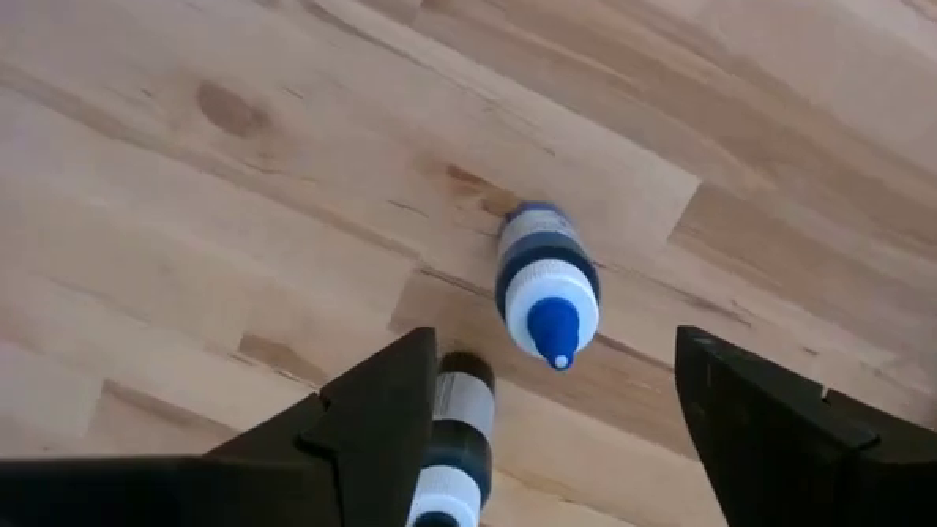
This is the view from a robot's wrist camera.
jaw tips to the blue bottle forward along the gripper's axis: 4 centimeters
